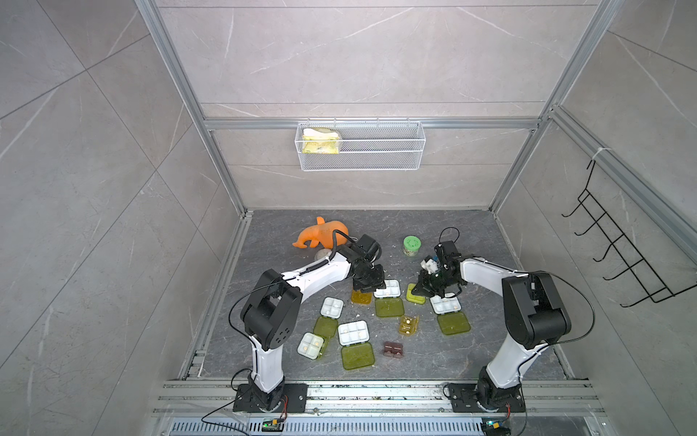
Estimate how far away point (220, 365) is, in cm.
81.1
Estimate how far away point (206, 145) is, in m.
0.980
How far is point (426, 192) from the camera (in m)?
1.194
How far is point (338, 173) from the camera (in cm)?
112.6
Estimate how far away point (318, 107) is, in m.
0.904
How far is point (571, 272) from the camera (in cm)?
84.1
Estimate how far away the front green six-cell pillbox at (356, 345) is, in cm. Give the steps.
True size: about 9.0 cm
Edge pixels: (342, 348), (369, 342)
Apparent size = sqrt((369 - 342)^2 + (348 - 342)^2) = 28 px
Focal length: about 260 px
Distance from the camera = focal length * true size / apparent size = 260 * 9.0 / 28 = 83.6 cm
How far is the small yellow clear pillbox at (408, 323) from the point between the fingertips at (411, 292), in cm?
11.0
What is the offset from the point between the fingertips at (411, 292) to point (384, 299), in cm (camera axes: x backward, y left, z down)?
-0.2, 9.8, 2.8
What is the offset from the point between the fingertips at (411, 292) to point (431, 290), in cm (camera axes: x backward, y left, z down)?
9.0, -4.5, -2.5
